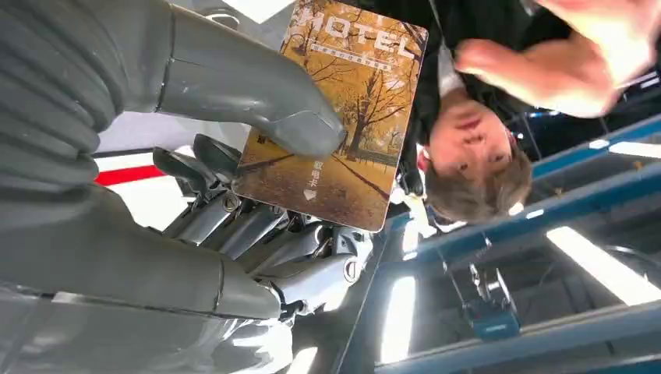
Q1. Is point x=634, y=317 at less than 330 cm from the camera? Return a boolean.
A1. True

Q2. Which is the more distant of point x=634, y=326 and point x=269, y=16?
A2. Point x=634, y=326

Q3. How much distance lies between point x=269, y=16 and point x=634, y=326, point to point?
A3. 249 cm

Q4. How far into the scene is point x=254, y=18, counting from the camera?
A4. 59 cm

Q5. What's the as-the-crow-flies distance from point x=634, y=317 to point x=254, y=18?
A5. 248 cm

